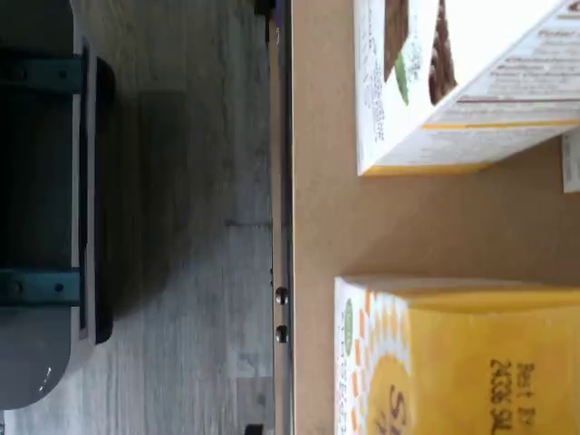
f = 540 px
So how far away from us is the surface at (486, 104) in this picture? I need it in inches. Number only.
5.2
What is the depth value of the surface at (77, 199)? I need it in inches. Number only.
25.2
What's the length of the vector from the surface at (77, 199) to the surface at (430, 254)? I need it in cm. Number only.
50.6
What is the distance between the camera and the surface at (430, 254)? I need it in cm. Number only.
24.8
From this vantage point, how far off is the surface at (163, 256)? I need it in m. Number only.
0.963
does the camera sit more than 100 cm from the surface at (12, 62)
Nope.
